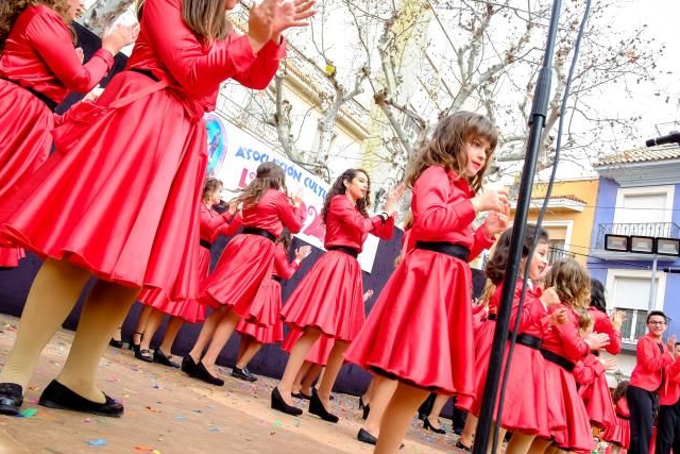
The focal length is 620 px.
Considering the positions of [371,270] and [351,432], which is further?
[371,270]

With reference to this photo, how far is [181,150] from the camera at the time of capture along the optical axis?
2.18m

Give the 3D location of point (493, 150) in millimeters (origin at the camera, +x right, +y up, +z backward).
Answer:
(695, 348, -2814)

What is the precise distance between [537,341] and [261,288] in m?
2.48

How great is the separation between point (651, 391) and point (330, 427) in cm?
490

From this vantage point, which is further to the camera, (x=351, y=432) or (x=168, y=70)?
(x=351, y=432)

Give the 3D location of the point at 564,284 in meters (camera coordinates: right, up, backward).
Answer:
(1.39, -0.35, -3.89)

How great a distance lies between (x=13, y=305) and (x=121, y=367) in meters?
2.21

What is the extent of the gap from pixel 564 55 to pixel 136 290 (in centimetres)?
1218

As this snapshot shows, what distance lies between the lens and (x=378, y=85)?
1531 centimetres

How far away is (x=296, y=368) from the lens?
465cm

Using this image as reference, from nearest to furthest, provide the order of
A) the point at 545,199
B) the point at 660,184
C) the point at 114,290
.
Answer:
the point at 545,199 → the point at 114,290 → the point at 660,184

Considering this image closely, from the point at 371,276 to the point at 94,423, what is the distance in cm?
796

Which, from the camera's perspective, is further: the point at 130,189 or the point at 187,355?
the point at 187,355

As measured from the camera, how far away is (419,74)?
1385 cm

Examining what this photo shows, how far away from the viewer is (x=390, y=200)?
3.90m

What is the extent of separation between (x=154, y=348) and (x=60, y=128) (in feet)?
17.3

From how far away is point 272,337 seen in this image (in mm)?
6232

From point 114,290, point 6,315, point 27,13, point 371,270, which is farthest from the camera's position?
point 371,270

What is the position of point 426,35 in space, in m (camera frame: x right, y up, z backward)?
(1.94, 4.29, -13.81)

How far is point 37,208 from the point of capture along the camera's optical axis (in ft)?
6.38

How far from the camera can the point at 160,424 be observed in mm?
2495

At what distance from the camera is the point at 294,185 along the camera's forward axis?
8.51m
